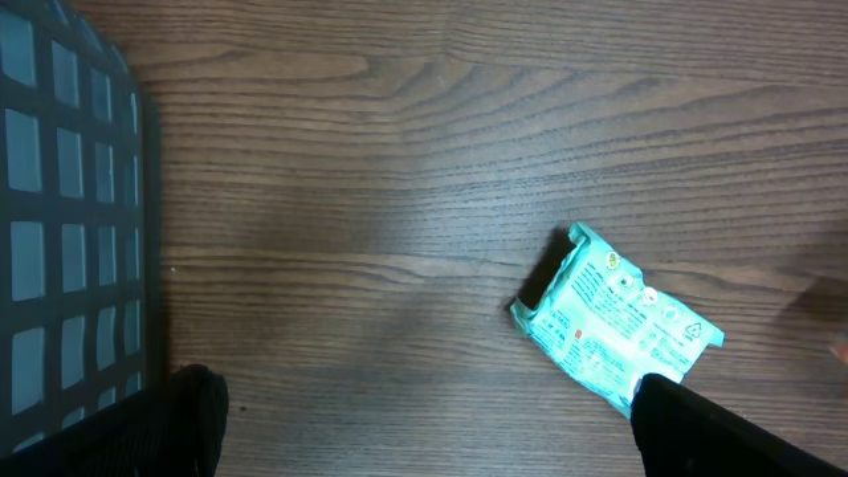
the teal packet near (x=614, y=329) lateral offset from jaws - right by 111 millimeters
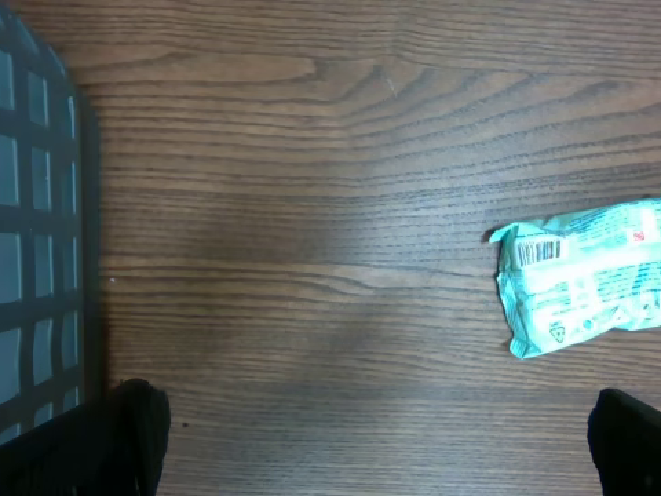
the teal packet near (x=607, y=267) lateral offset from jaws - right by 130 millimeters
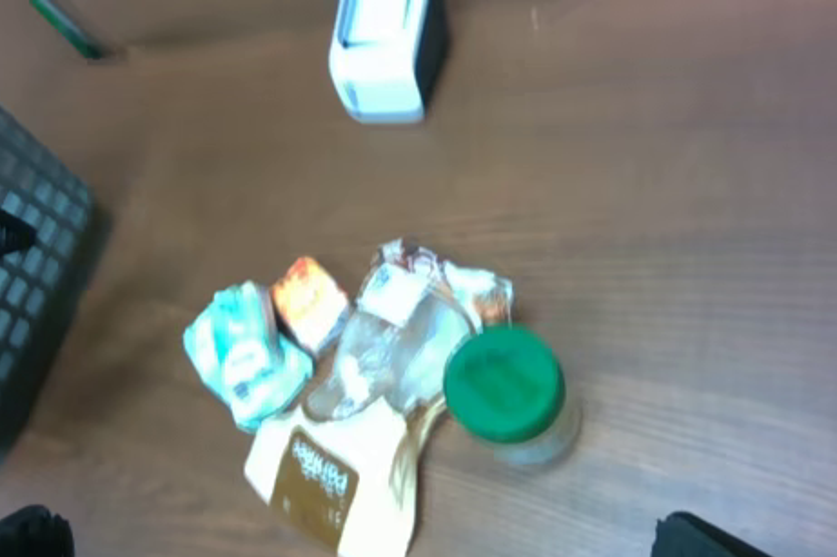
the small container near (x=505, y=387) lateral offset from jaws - right by 72 millimeters
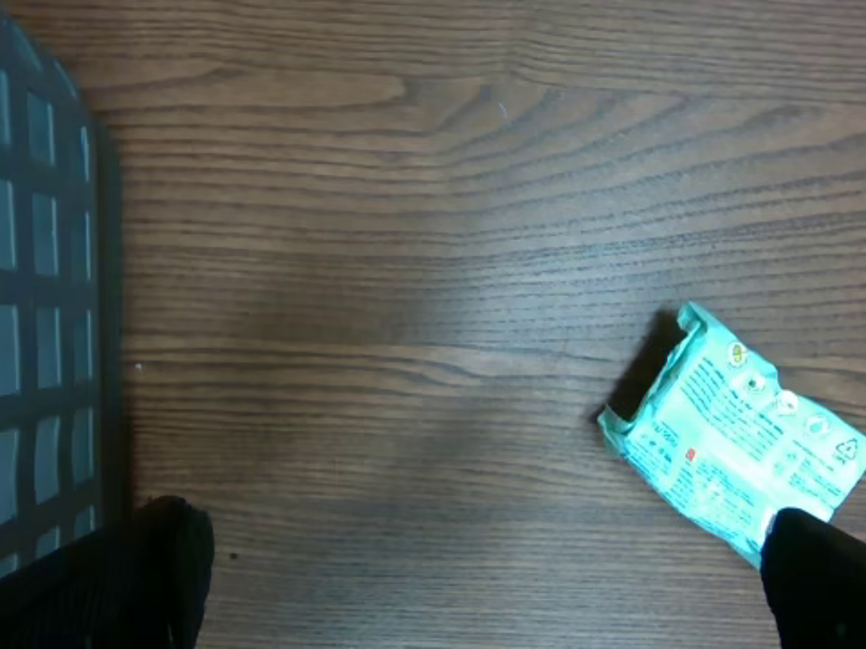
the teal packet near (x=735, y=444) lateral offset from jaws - right by 109 millimeters
